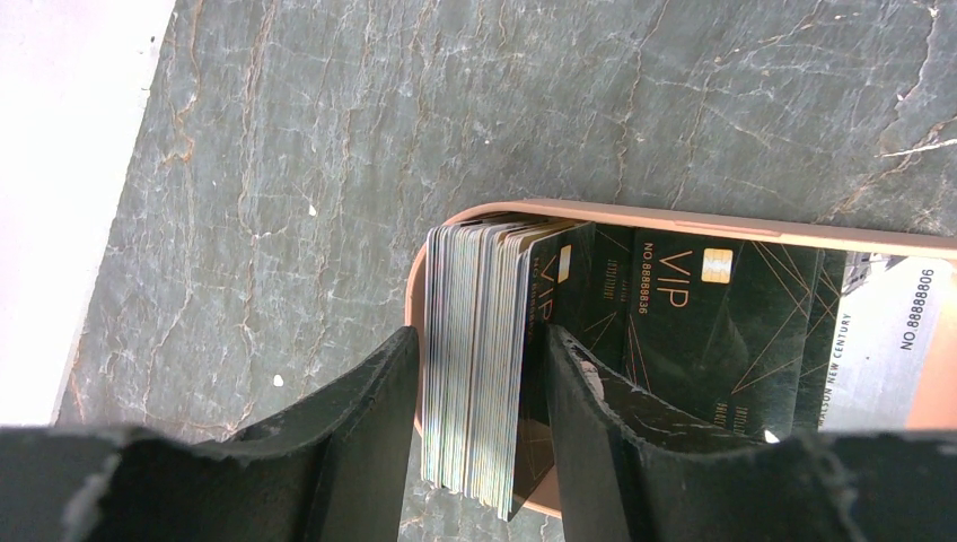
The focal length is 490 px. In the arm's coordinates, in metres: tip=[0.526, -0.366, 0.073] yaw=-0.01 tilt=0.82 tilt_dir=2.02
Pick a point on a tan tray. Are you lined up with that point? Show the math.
Tan tray: pixel (934, 409)
Where the gripper would land, going straight down: (479, 333)
Offset right in the image ≈ 0.126 m
Offset up in the image ≈ -0.022 m
Image right, in the arm's axes = (cos(yaw), sin(yaw)) = (cos(-0.01), sin(-0.01)) = (1.000, -0.010)
Image up, in the arm's axes = (-sin(yaw), cos(yaw)) = (0.010, 1.000)
Move = offset right × image right + offset up × image up = 0.126 × (1.000, -0.010) + (-0.022) × (0.010, 1.000) = (0.126, -0.023) m
New position = tip + move = (0.526, -0.366) + (0.126, -0.023) = (0.652, -0.389) m
Distance to move = √(0.126² + (-0.023)²) = 0.128 m
Lined up (within 0.02 m)? 0.128 ≥ 0.02, so no
